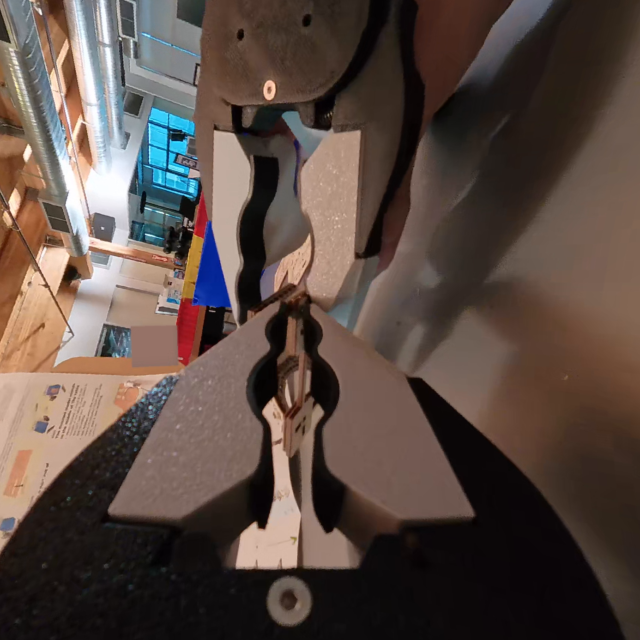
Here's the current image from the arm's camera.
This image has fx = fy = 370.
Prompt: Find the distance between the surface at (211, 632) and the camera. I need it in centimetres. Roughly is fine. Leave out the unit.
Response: 4

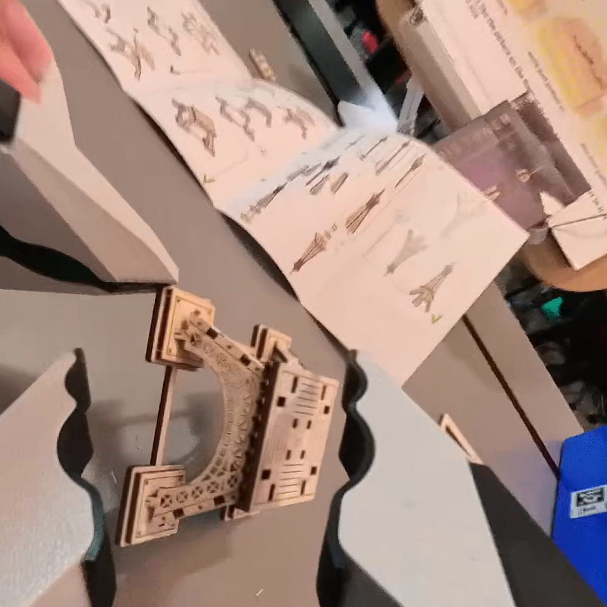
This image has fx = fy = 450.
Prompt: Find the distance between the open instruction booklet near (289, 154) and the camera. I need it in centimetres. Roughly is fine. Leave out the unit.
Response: 36

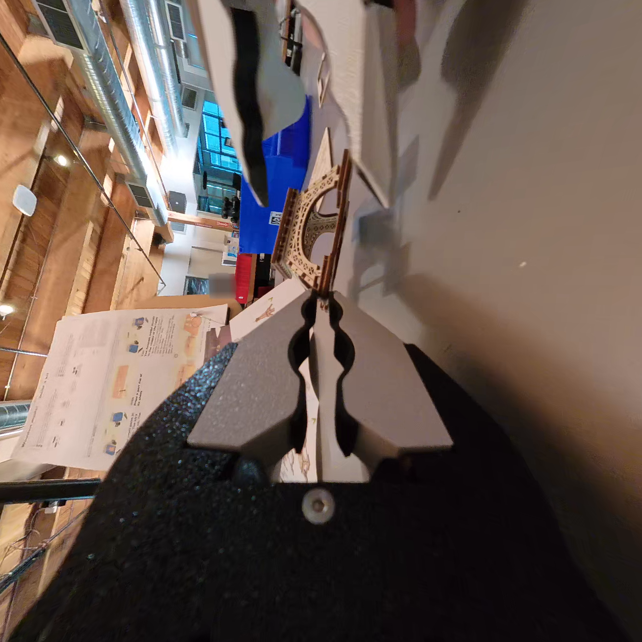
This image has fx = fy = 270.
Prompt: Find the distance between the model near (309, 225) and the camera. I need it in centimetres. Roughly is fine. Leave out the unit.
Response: 16

